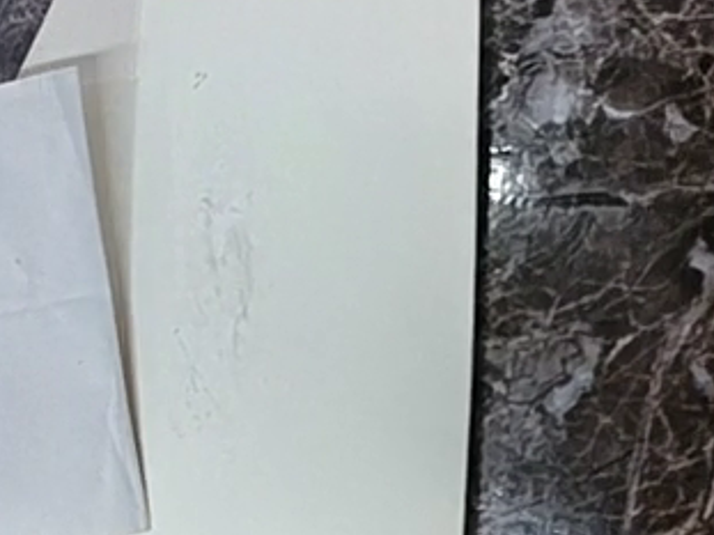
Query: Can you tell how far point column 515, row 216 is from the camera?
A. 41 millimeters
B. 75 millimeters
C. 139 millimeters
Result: C
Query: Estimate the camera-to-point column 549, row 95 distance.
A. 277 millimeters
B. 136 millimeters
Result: B
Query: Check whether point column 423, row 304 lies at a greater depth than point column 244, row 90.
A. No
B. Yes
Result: A
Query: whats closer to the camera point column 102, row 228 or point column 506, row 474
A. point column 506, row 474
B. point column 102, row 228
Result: A
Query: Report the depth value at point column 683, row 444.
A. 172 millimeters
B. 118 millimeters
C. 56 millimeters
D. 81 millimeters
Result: B
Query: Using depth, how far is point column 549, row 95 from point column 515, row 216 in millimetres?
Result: 23 millimeters.
